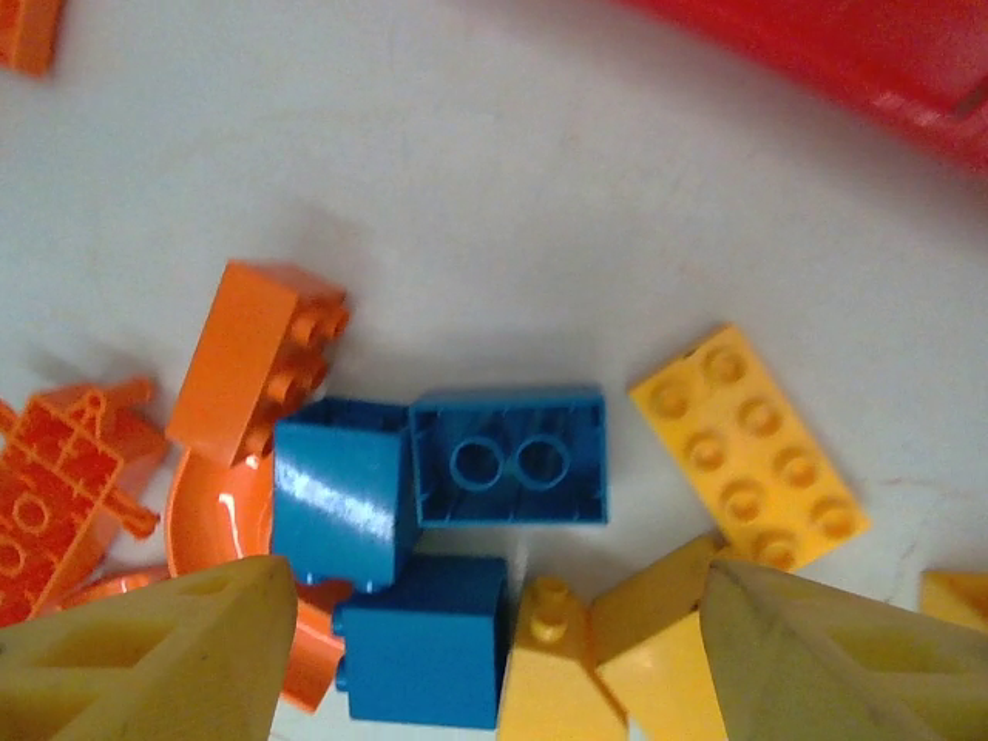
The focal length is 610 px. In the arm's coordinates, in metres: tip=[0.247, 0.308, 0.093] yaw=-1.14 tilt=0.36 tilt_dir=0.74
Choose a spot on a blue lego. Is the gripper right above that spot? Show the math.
Blue lego: pixel (505, 456)
Going straight down, the gripper lands at: (525, 475)
Error right in the image ≈ -0.006 m
Error up in the image ≈ 0.004 m
Image right, in the arm's axes = (cos(yaw), sin(yaw)) = (cos(-1.14), sin(-1.14)) = (0.418, -0.909)
Image up, in the arm's axes = (-sin(yaw), cos(yaw)) = (0.909, 0.418)
Move = error right * image right + error up * image up = -0.006 * (0.418, -0.909) + 0.004 * (0.909, 0.418) = (0.001, 0.007) m
Target = tip + move = (0.247, 0.308) + (0.001, 0.007) = (0.248, 0.315) m
Length of the move = sqrt(0.001^2 + 0.007^2) = 0.007 m
Lined up (within 0.02 m)? 0.007 < 0.02, so yes
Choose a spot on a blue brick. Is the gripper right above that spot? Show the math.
Blue brick: pixel (345, 524)
Going straight down, the gripper lands at: (525, 475)
Error right in the image ≈ -0.044 m
Error up in the image ≈ -0.012 m
Image right, in the arm's axes = (cos(yaw), sin(yaw)) = (cos(-1.14), sin(-1.14)) = (0.418, -0.909)
Image up, in the arm's axes = (-sin(yaw), cos(yaw)) = (0.909, 0.418)
Move = error right * image right + error up * image up = -0.044 * (0.418, -0.909) + (-0.012) * (0.909, 0.418) = (-0.029, 0.035) m
Target = tip + move = (0.247, 0.308) + (-0.029, 0.035) = (0.218, 0.343) m
Length of the move = sqrt((-0.029)^2 + 0.035^2) = 0.045 m
Lined up (within 0.02 m)? 0.045 >= 0.02, so no
